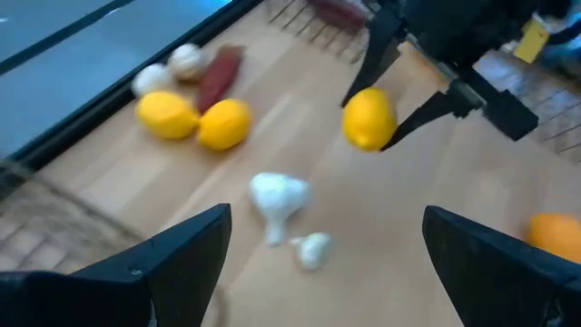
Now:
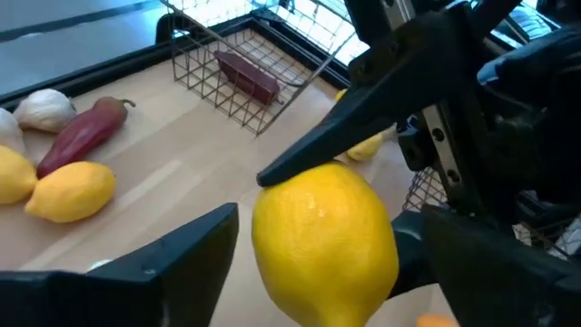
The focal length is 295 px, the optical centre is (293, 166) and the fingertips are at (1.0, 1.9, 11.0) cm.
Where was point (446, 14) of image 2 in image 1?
out of view
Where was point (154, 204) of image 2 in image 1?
[281, 130]
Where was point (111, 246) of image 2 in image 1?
[258, 165]
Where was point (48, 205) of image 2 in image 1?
[213, 136]
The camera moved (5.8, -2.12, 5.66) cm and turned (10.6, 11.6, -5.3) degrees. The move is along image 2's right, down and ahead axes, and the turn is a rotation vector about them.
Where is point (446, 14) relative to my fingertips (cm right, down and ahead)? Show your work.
In image 1: out of view, so can't triangulate
Depth by eye ≈ 9.6 cm
Right of the camera = (x − centre x) × depth ÷ focal length = (446 − 293) × 9.6 ÷ 295 = 5.0 cm
Down from the camera = (y − centre y) × depth ÷ focal length = (14 − 166) × 9.6 ÷ 295 = -4.9 cm
Offset = (right, down, depth) − fingertips = (5.0, -4.9, 9.6) − (1.0, 1.9, 11.0) = (4.0, -6.8, -1.4) cm
Would closing now pinch that exact spot? no
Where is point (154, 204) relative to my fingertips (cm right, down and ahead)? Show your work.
In image 1: (281, 130)
Lens distortion: small
Without the rotation = (281, 130) rotated by (-10.6, -11.6, 5.3) degrees = (221, 181)
Disparity in x = 221 − 154 = 67 px
Pixels from centre = 221 − 293 = -72 px
Depth = (focal length × move right − pixels from centre × move ahead) ÷ disparity = (295 × 5.8 − (-72) × 5.66) ÷ 67 = (1711 − (-407.52)) ÷ 67 = 2118.52 ÷ 67 = 31.6 cm
Right of the camera = (x − centre x) × depth ÷ focal length = (154 − 293) × 31.6 ÷ 295 = -14.9 cm
Down from the camera = (y − centre y) × depth ÷ focal length = (204 − 166) × 31.6 ÷ 295 = 4.1 cm
Offset = (right, down, depth) − fingertips = (-14.9, 4.1, 31.6) − (1.0, 1.9, 11.0) = (-15.9, 2.2, 20.6) cm
Would closing now pinch that exact spot? no
